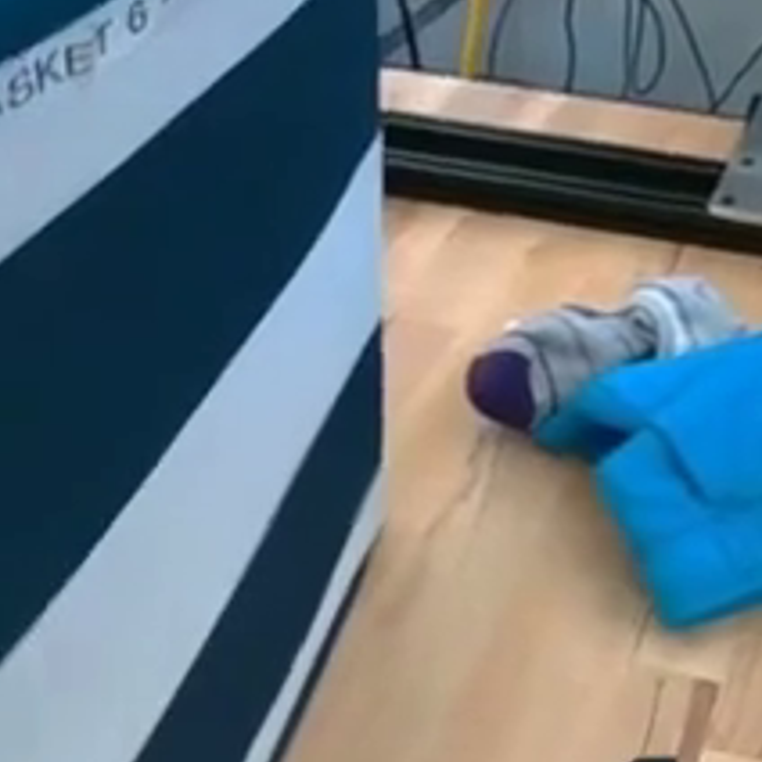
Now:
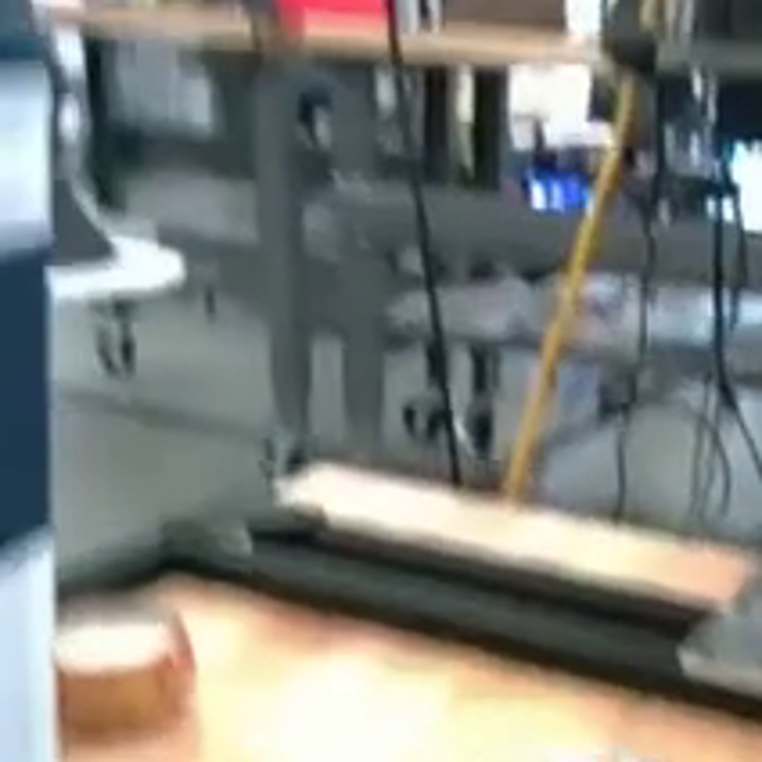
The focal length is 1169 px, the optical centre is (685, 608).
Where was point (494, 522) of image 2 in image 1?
[508, 100]
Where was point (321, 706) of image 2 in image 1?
[430, 266]
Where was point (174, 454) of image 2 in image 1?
hidden
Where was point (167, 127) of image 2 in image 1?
out of view
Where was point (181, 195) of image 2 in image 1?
out of view
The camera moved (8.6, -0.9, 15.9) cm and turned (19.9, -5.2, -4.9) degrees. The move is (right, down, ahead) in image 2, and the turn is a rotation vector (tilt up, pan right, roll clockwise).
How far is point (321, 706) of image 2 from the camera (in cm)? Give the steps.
Match in image 1: (430, 266)
Lens distortion: small
With the camera's turn undone = (430, 266) rotated by (-19.9, 5.2, 4.9) degrees = (560, 668)
Shift in x = 560 - 321 = 239 px
Pixels from centre = 560 - 685 = -125 px
Depth = (focal length * move right - pixels from centre * move ahead) / shift = (1169 * 8.6 - (-125) * 15.9) / 239 = (10053.4 - (-1987.5)) / 239 = 12040.9 / 239 = 50.4 cm
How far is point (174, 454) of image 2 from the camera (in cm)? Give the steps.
Match in image 1: hidden, so can't triangulate
Depth by eye ~ 302.3 cm
